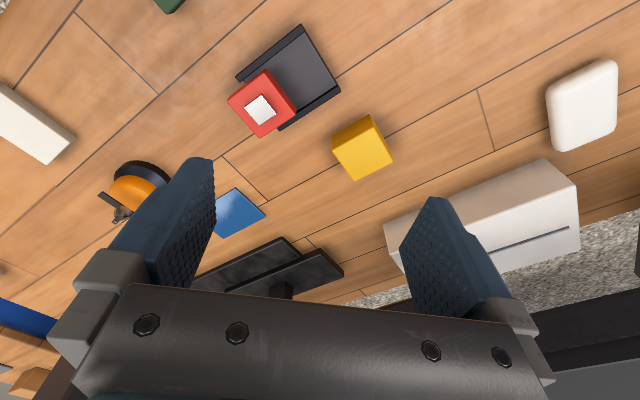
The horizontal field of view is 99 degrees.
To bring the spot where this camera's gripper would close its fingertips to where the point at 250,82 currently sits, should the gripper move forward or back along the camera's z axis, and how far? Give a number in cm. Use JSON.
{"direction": "forward", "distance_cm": 26.5}

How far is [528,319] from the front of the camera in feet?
0.27

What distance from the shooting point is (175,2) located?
361 mm

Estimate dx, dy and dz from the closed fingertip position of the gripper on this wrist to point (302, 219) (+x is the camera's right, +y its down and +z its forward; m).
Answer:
(-0.040, 0.041, 0.517)

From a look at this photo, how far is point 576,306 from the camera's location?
2291 mm

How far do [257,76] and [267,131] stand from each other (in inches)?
3.29

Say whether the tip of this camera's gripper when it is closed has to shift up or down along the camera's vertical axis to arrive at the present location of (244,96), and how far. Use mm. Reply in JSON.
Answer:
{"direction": "up", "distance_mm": 158}

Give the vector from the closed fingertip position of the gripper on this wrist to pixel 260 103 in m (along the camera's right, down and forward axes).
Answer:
(-0.086, -0.146, 0.273)

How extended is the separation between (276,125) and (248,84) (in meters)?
0.07

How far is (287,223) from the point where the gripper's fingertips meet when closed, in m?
0.53

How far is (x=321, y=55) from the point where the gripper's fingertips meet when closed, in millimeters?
368

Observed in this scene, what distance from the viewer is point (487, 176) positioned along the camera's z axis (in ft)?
1.85

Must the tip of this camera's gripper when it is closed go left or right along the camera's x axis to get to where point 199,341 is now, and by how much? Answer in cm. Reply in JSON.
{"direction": "left", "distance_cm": 2.3}

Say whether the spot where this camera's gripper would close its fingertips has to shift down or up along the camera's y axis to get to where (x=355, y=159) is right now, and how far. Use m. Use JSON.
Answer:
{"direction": "up", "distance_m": 0.074}

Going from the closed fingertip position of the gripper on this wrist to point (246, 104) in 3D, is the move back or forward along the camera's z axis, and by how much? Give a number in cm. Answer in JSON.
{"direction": "forward", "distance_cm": 28.0}

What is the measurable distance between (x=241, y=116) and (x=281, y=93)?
73 millimetres

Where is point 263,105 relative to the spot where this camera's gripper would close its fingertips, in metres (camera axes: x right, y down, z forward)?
(-0.082, -0.144, 0.275)

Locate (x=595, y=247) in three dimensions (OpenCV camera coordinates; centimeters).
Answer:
(185.1, 31.9, 185.5)

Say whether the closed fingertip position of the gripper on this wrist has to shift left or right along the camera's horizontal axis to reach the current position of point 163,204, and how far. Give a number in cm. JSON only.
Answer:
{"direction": "left", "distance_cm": 4.9}

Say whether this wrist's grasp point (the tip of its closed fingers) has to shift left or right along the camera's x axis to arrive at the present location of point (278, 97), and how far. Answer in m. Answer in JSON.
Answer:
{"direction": "left", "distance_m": 0.061}
